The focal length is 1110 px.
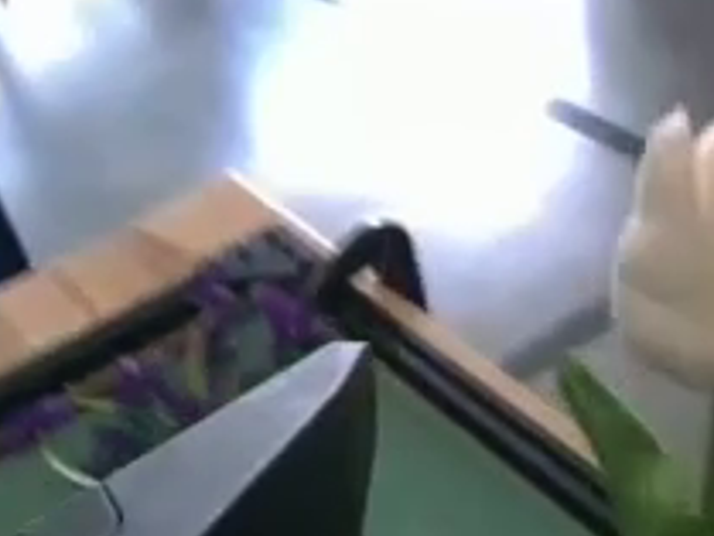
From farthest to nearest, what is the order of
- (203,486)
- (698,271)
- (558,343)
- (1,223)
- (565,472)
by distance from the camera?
(1,223) → (558,343) → (565,472) → (698,271) → (203,486)

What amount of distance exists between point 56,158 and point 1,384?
215.1 centimetres

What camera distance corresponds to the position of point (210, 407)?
615mm

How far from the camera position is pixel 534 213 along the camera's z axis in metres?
2.201

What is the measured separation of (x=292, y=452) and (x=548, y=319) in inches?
74.61

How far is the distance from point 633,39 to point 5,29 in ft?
6.031

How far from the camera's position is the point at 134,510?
7.6cm

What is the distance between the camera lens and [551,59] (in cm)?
269.3

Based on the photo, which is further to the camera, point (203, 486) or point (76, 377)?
point (76, 377)

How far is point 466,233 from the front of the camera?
2.195 metres

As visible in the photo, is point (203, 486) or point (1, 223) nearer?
point (203, 486)

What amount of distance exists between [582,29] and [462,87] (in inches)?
15.40

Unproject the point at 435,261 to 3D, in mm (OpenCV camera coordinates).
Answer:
(158, -14, 2144)

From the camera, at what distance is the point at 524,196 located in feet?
7.423

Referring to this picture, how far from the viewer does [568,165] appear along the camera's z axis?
231.0cm

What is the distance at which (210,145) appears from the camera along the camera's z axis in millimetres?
2682

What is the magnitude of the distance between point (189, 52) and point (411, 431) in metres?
2.623

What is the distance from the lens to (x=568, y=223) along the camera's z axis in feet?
7.075

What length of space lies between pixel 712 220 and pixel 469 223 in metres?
2.078

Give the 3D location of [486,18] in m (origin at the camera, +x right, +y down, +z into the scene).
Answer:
(0.350, -0.664, 2.928)

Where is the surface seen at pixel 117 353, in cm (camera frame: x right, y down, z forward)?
(-13.5, 4.9, 70.1)

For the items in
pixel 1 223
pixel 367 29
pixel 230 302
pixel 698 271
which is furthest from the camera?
pixel 367 29

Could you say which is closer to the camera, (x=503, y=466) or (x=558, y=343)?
(x=503, y=466)
